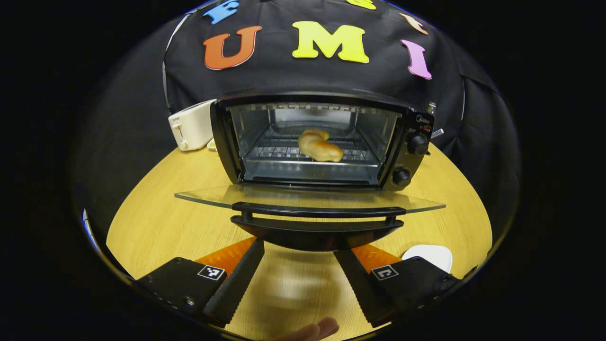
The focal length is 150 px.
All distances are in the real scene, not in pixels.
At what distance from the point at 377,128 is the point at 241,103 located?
22.1 cm

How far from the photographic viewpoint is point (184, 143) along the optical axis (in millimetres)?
364

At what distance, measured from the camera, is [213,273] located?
0.06 m

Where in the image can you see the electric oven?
(322,139)

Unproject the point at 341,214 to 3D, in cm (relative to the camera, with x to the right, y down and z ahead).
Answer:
(2.8, 3.1, 9.8)

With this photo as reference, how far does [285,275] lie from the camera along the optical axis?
148mm

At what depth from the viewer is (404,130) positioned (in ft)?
0.53

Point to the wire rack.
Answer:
[279, 151]

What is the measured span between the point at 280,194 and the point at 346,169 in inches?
4.97

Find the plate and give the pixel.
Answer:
(428,253)

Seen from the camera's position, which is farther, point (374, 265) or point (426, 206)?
point (426, 206)

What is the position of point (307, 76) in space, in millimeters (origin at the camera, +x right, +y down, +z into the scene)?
(29, -454, 499)

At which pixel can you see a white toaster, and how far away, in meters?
[191, 125], 0.345 meters

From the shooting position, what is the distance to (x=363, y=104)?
6.07 inches

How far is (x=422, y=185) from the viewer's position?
0.27m

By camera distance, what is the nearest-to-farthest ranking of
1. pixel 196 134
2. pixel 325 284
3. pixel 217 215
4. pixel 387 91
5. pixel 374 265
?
pixel 374 265
pixel 325 284
pixel 217 215
pixel 196 134
pixel 387 91

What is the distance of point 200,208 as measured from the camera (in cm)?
23.0

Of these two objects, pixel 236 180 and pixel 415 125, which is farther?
pixel 236 180

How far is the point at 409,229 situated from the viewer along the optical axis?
189mm

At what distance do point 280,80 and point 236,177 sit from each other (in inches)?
20.58

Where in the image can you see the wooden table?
[156,222]

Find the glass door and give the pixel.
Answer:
(307, 198)

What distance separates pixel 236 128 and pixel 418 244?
1.183ft
